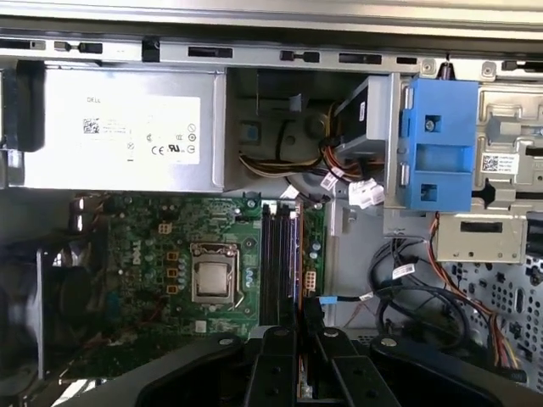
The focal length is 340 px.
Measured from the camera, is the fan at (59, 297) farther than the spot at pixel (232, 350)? Yes.
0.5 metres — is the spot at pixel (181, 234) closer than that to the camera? Yes.
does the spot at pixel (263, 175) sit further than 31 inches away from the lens No.
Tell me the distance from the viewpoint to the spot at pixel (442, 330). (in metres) 0.352 metres.
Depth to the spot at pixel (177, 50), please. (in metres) 0.203 metres.
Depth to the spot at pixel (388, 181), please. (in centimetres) 21.4 centimetres.
